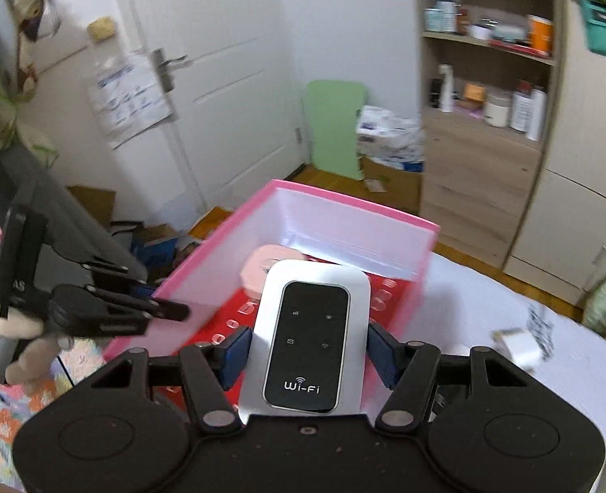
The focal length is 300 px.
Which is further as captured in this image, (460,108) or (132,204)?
(132,204)

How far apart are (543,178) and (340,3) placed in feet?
3.948

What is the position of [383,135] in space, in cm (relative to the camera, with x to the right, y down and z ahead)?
(35.7, -50.0, 126.5)

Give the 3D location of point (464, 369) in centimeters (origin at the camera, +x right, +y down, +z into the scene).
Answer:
(5.0, 3.7, 7.8)

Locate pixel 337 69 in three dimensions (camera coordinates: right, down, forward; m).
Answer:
(0.180, -0.965, 1.442)

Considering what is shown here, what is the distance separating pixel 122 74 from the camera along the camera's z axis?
2.902 feet

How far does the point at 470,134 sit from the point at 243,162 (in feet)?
3.673

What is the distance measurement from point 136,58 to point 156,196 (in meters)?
0.623

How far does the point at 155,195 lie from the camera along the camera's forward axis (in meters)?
1.221

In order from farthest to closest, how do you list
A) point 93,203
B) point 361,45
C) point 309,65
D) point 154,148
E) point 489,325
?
point 309,65 > point 361,45 > point 154,148 > point 93,203 > point 489,325

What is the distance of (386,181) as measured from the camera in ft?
4.822

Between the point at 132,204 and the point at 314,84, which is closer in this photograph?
the point at 132,204

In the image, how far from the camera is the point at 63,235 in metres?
0.627

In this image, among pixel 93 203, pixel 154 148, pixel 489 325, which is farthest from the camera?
pixel 154 148

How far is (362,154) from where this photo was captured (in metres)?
1.467

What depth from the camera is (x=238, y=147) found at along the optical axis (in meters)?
1.505

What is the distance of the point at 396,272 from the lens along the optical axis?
0.350 metres

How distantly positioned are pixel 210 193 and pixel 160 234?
0.390 metres

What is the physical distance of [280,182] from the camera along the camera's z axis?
370 millimetres

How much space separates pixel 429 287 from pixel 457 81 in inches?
42.15

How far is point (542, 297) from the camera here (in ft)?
3.326

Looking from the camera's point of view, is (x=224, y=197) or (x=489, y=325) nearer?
(x=489, y=325)

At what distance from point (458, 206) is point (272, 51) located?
124.0 centimetres
